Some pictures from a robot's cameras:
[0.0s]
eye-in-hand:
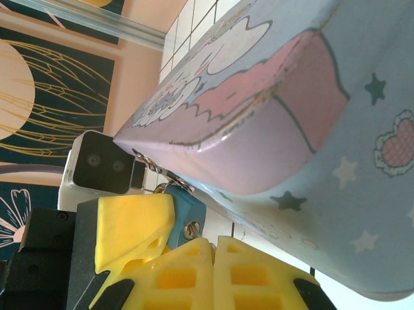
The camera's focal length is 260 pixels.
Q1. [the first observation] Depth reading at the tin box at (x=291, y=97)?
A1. 5.5 centimetres

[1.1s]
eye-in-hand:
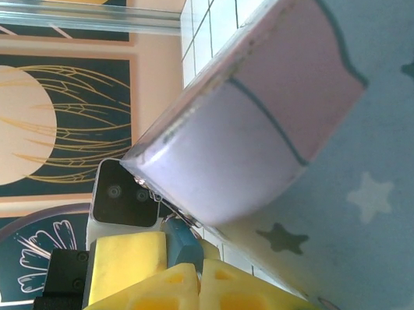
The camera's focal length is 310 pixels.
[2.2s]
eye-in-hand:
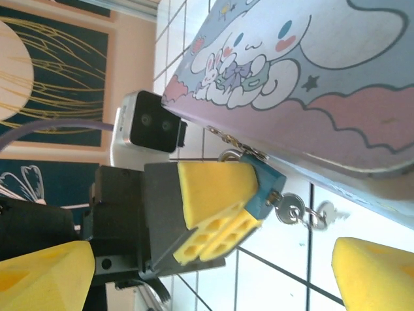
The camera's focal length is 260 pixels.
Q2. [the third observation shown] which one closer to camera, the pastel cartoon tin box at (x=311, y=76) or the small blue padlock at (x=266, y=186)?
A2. The pastel cartoon tin box

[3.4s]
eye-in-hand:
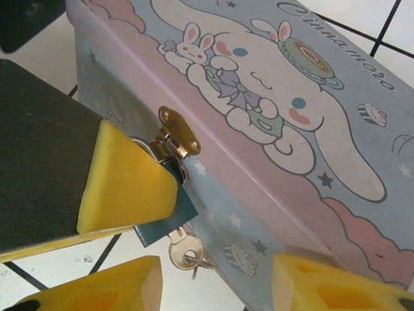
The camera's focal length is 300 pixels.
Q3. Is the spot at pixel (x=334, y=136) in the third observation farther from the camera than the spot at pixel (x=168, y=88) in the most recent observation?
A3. No

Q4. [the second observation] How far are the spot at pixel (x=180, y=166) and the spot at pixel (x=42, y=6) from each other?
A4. 75.1 centimetres

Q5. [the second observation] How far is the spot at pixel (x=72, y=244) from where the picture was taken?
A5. 64.1 centimetres

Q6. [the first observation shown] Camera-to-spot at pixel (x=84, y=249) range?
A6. 11.6 centimetres

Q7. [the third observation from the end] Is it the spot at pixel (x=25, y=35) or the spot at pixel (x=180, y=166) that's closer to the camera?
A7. The spot at pixel (x=180, y=166)

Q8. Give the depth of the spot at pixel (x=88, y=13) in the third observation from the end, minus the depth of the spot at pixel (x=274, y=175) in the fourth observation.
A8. 58.2 centimetres

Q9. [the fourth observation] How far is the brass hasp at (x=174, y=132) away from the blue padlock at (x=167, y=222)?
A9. 3.4 centimetres

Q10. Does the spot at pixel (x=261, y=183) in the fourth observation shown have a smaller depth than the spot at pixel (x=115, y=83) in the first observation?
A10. Yes

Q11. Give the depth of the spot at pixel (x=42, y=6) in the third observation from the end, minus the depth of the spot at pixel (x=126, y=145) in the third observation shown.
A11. 46.5 centimetres

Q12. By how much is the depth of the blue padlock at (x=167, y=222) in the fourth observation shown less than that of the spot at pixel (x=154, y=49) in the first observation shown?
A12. 62.1 centimetres

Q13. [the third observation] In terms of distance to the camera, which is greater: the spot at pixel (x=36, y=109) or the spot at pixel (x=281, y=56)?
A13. The spot at pixel (x=36, y=109)

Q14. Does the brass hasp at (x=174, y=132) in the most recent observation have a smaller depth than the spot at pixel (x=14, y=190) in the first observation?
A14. Yes

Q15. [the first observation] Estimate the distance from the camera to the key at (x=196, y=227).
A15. 11.0 centimetres

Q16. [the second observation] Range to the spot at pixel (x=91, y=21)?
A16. 68.5 centimetres

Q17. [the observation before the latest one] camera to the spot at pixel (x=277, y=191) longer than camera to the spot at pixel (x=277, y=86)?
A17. Yes

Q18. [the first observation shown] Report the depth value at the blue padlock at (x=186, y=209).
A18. 10.6 centimetres

